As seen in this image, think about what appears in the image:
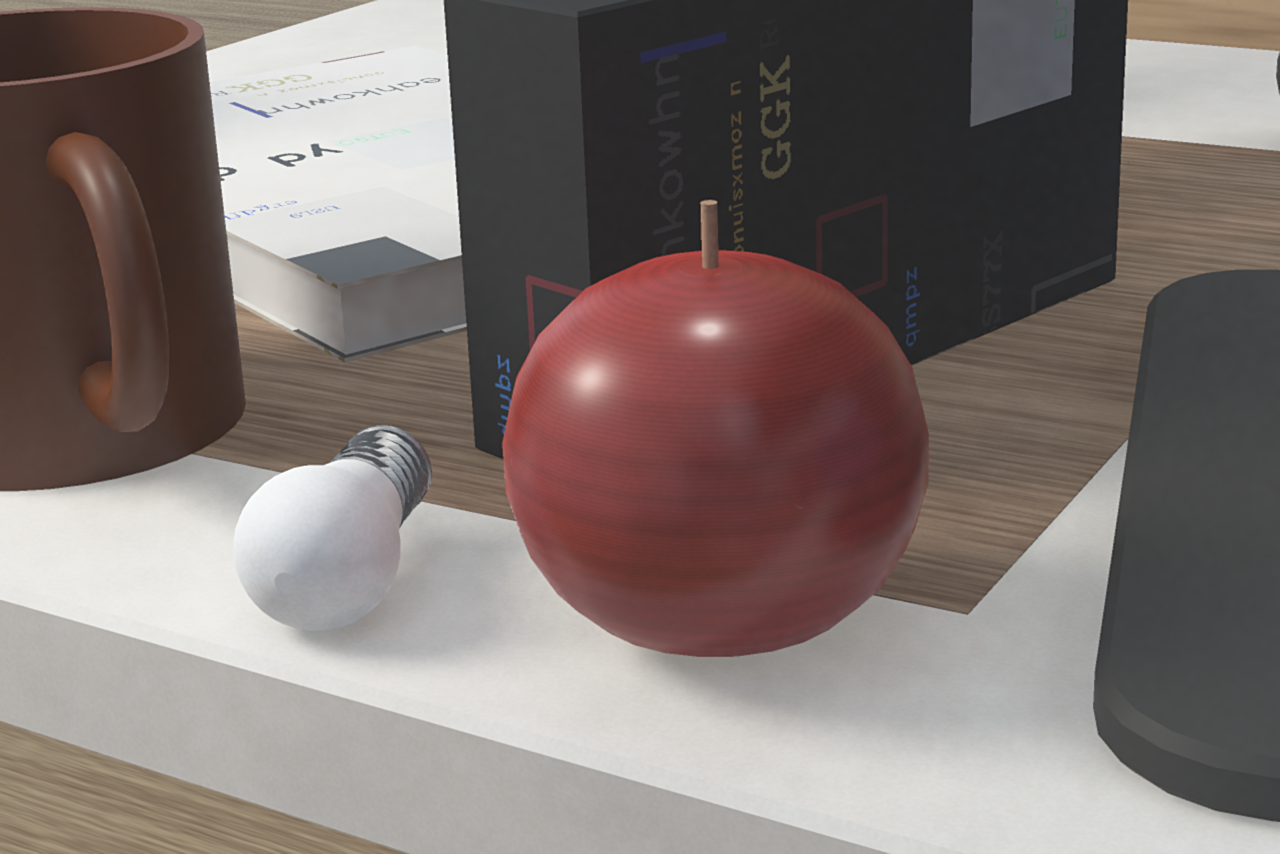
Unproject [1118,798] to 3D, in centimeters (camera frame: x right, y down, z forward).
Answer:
(6.7, 5.2, 30.7)

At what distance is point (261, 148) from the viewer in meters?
0.590

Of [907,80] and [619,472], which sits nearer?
[619,472]

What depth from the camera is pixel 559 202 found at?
1.289 ft

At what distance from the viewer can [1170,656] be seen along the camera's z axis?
0.323 meters

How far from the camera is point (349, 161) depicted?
574 millimetres

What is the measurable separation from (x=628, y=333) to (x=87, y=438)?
0.145m

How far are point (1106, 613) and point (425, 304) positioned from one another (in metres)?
0.204

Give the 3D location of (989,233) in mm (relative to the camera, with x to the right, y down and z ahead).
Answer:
(76, -42, 476)

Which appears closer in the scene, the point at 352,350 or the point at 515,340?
the point at 515,340

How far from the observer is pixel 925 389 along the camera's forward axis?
45.6 cm

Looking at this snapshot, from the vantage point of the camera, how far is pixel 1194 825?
0.983 feet

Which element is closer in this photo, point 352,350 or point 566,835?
point 566,835

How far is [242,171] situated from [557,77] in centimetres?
20.6

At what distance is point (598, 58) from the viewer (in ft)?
1.250

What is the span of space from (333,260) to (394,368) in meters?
0.032

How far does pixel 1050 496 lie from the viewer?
15.86 inches
